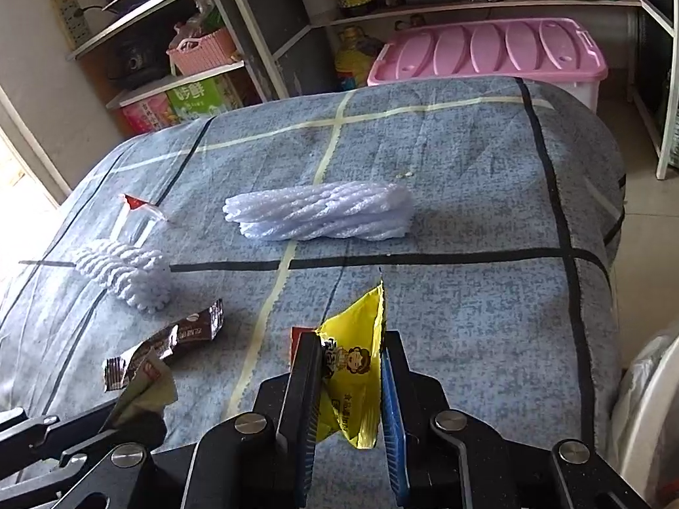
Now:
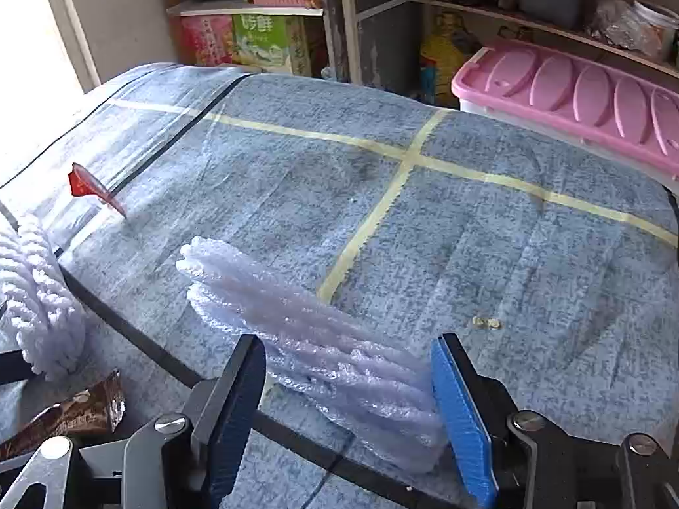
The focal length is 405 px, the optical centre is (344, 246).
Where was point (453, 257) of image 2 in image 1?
[377, 156]
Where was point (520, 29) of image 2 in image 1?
[411, 18]
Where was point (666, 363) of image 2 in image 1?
[528, 158]
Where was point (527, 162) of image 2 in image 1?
[410, 96]
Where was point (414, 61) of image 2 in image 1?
[333, 78]
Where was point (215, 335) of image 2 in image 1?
[255, 240]
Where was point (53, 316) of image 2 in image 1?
[148, 265]
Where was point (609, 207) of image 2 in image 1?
[468, 99]
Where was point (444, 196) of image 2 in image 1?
[364, 132]
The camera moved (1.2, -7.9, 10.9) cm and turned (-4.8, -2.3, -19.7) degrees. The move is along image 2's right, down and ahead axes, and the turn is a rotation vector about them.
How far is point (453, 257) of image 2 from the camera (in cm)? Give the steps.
In image 1: (377, 156)
Lens distortion: small
With the camera's turn undone = (377, 156) rotated by (4.8, 2.3, 19.7) degrees = (429, 140)
Parallax in y = 140 - 257 = -117 px
Pixels from centre = 140 - 246 = -106 px
Depth = (focal length · move down - pixels from centre · move ahead) / parallax = (405 · (-7.9) - (-106) · 10.9) / (-117) = (-3199.5 - (-1155.4)) / (-117) = -2044.1 / (-117) = 17.5 cm
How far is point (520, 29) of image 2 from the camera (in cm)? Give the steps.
In image 1: (411, 18)
Lens distortion: too large to triangulate
Depth by eye ≈ 85.5 cm
